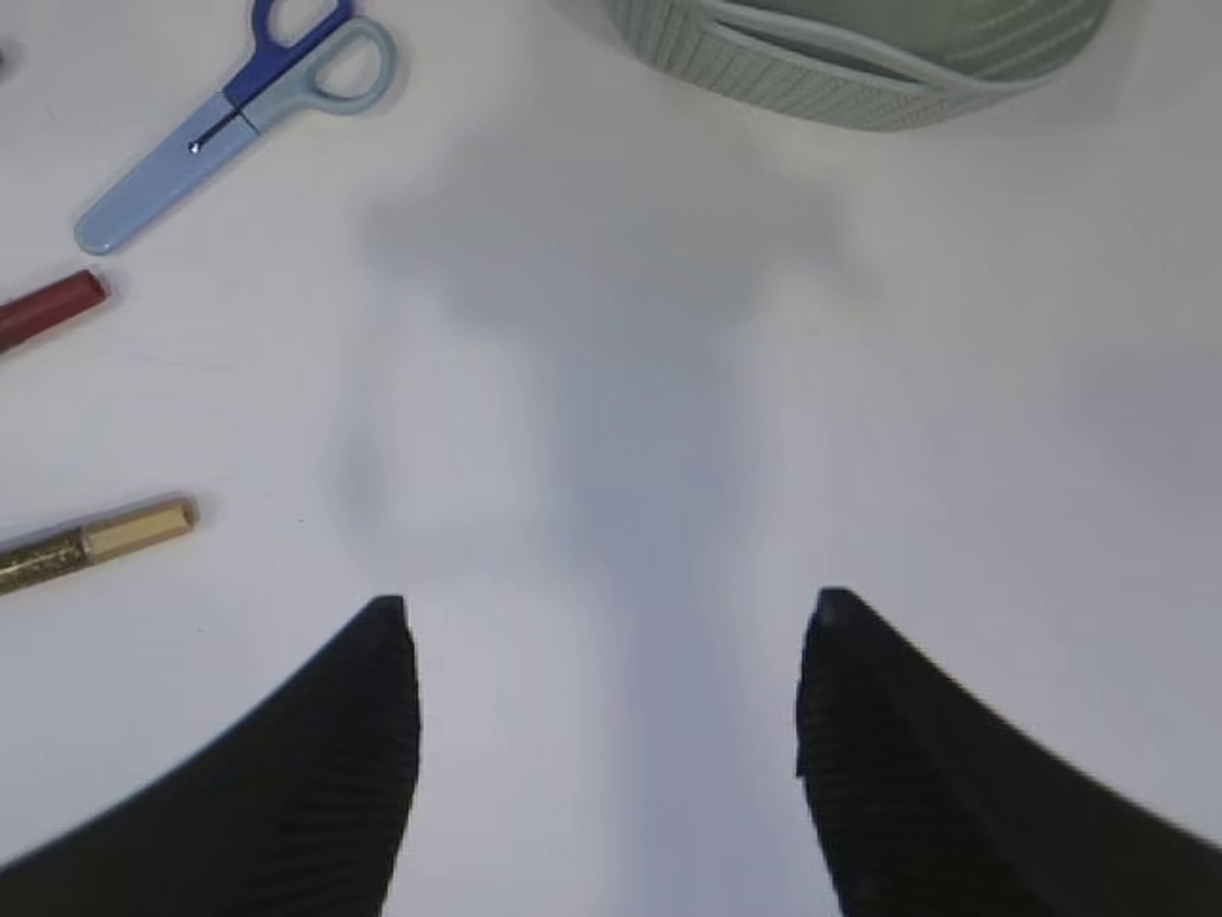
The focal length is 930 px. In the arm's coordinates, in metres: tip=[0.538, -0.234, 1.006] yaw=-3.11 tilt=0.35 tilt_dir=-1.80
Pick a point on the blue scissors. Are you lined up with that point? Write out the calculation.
Blue scissors: pixel (230, 113)
Spot straight below the gripper: (537, 441)
Offset right in the picture ≈ -0.101 m
Offset up in the picture ≈ 0.111 m
Picture right, in the arm's axes = (cos(yaw), sin(yaw)) = (cos(-3.11), sin(-3.11)) = (-1.000, -0.032)
Picture up, in the arm's axes = (-sin(yaw), cos(yaw)) = (0.032, -1.000)
Move = offset right * picture right + offset up * picture up = -0.101 * (-1.000, -0.032) + 0.111 * (0.032, -1.000) = (0.105, -0.108) m
New position = tip + move = (0.538, -0.234) + (0.105, -0.108) = (0.643, -0.342) m
Length of the move = sqrt(0.105^2 + (-0.108)^2) = 0.151 m
Lined up (within 0.02 m)? 0.151 >= 0.02, so no
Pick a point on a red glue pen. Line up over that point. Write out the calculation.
Red glue pen: pixel (48, 312)
Spot straight below the gripper: (537, 441)
Offset right in the picture ≈ -0.158 m
Offset up in the picture ≈ 0.045 m
Picture right, in the arm's axes = (cos(yaw), sin(yaw)) = (cos(-3.11), sin(-3.11)) = (-1.000, -0.032)
Picture up, in the arm's axes = (-sin(yaw), cos(yaw)) = (0.032, -1.000)
Move = offset right * picture right + offset up * picture up = -0.158 * (-1.000, -0.032) + 0.045 * (0.032, -1.000) = (0.159, -0.040) m
New position = tip + move = (0.538, -0.234) + (0.159, -0.040) = (0.697, -0.274) m
Length of the move = sqrt(0.159^2 + (-0.040)^2) = 0.164 m
Lined up already (within 0.02 m)? 0.164 >= 0.02, so no
